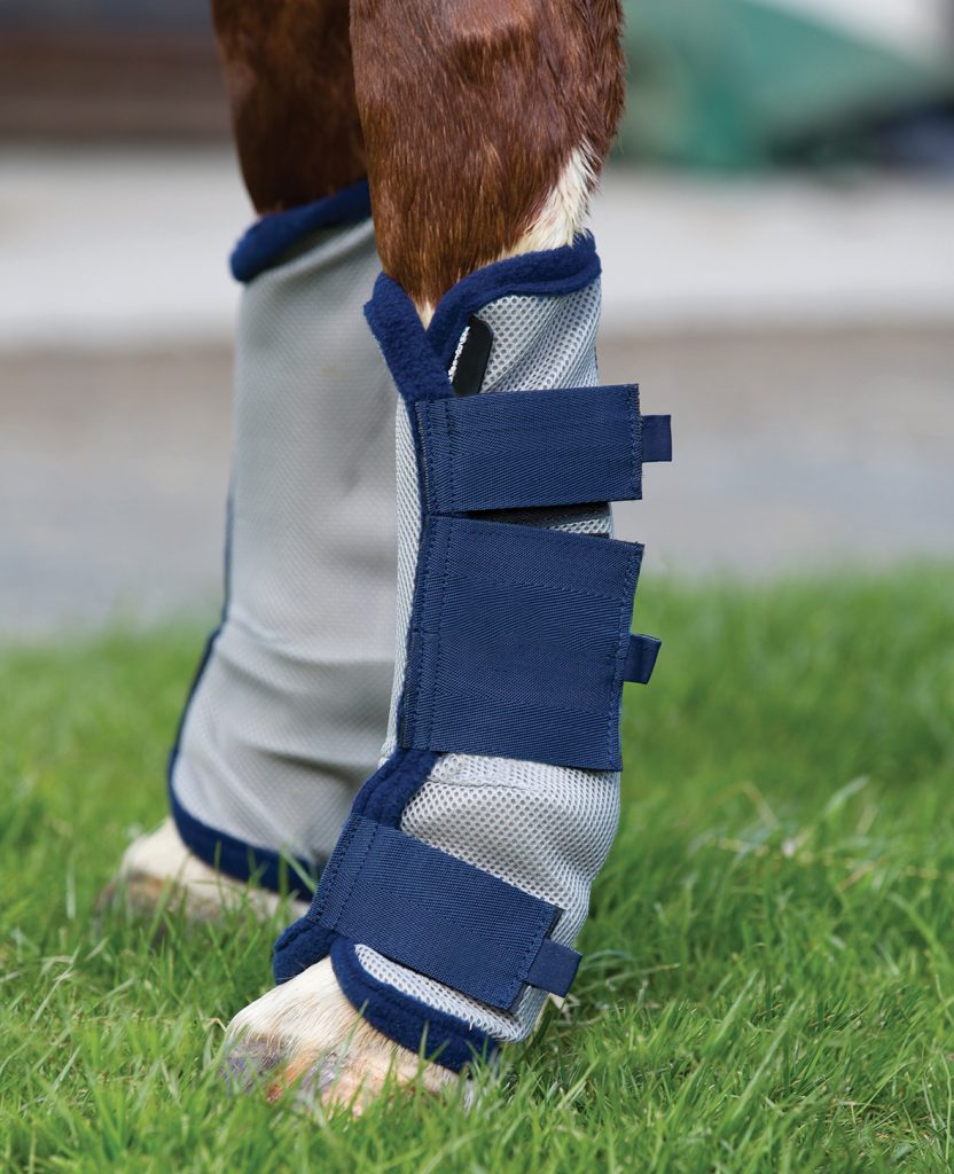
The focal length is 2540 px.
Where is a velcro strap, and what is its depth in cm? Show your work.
Position in the image: (439, 917)
Endpoints: (329, 863), (573, 976)
Size in the image = sqrt((573 - 329)^2 + (976 - 863)^2) = 269 px
True size: about 13.5 cm
Depth = focal length * true size / size in the image = 2540 * 13.5 / 269 = 127.5 cm
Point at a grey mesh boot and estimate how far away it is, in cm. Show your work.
Position in the image: (491, 666)
Endpoints: (444, 1065), (544, 255)
Size in the image = sqrt((544 - 444)^2 + (1065 - 255)^2) = 816 px
True size: about 41.1 cm
Depth = focal length * true size / size in the image = 2540 * 41.1 / 816 = 127.9 cm
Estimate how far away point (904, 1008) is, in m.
1.410
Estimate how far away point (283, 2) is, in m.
1.537
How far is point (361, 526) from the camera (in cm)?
156.1
